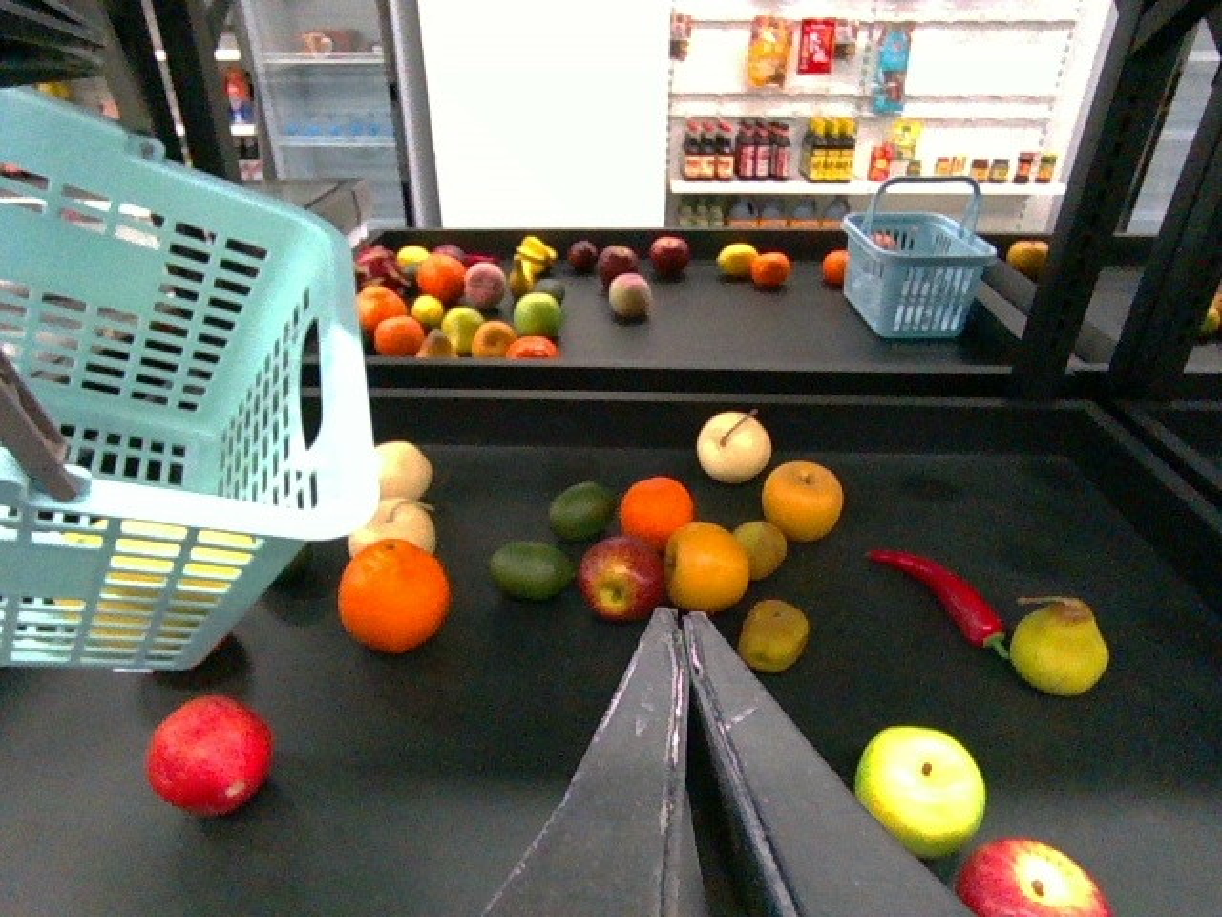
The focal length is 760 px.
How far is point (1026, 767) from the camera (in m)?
0.578
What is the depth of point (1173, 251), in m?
0.927
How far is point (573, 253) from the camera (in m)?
1.650
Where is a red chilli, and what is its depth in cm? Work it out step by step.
Position in the image: (951, 591)
Edge pixels: (893, 551), (1003, 640)
Apparent span = sqrt((1003 - 893)^2 + (640 - 551)^2) = 141 px
Actual span ≈ 13.9 cm
Distance = focal length * actual span / apparent span = 760 * 13.9 / 141 = 74.9 cm
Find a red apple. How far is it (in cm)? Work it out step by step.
Position in the image: (1016, 877)
Edge pixels: (959, 876), (1089, 876)
Apparent span = 1089 - 959 = 130 px
Actual span ≈ 7.1 cm
Distance = focal length * actual span / apparent span = 760 * 7.1 / 130 = 41.5 cm
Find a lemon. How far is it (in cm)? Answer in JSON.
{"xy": [736, 258], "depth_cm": 160.7}
